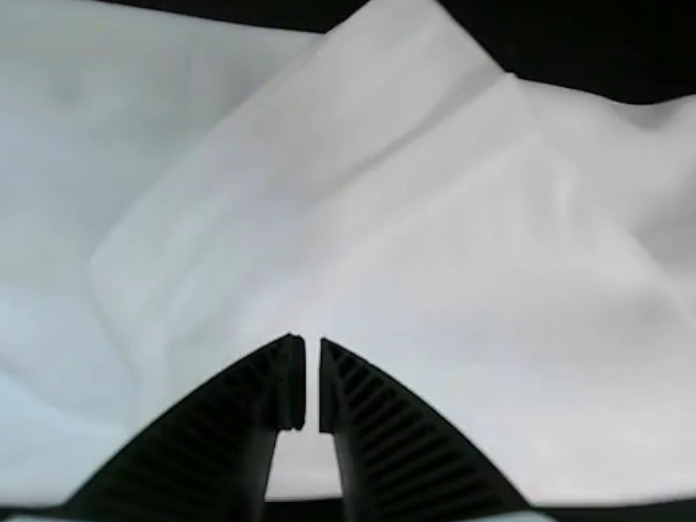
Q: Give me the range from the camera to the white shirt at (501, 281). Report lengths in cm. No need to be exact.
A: About 17 cm.
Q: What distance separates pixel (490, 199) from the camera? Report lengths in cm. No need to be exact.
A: About 17 cm.
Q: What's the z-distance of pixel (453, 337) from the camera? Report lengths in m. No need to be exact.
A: About 0.17 m.
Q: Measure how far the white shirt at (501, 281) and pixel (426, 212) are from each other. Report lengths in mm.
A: About 29 mm.
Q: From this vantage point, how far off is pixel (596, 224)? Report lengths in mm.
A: About 169 mm.
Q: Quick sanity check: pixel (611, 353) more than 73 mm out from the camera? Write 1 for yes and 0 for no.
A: 1
